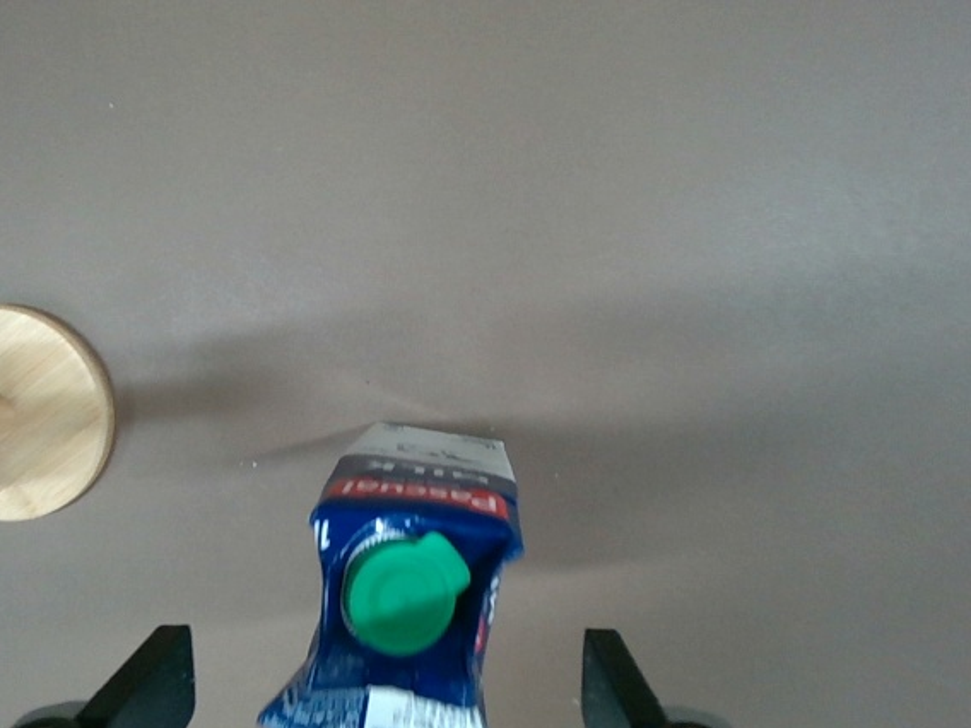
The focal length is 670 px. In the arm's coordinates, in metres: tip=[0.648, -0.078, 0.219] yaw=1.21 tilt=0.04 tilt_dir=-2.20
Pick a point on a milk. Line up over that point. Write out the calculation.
Milk: at (406, 622)
Where the gripper would land: (393, 643)
Gap right in the image ≈ 0.003 m
Gap up in the image ≈ 0.006 m
Image right, in the arm's axes = (cos(yaw), sin(yaw)) = (cos(1.21), sin(1.21)) = (0.353, 0.936)
Image up, in the arm's axes = (-sin(yaw), cos(yaw)) = (-0.936, 0.353)
Move = gap right × image right + gap up × image up = 0.003 × (0.353, 0.936) + 0.006 × (-0.936, 0.353) = (-0.005, 0.005) m
Target = tip + move = (0.648, -0.078) + (-0.005, 0.005) = (0.643, -0.073) m
Length of the move = √((-0.005)² + 0.005²) = 0.007 m
Lined up already (within 0.02 m)? 0.007 < 0.02, so yes
